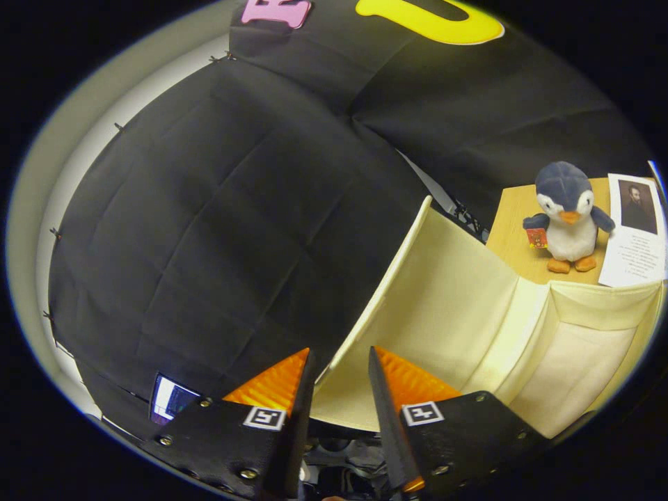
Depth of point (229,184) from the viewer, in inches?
Estimated at 25.0 in.
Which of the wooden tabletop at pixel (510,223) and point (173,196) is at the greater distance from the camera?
Point (173,196), it's more distant.
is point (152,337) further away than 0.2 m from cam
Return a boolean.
true
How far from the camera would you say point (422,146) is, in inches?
Close to 28.6 in.
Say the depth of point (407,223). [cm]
Point (407,223) sits about 84.2 cm away.
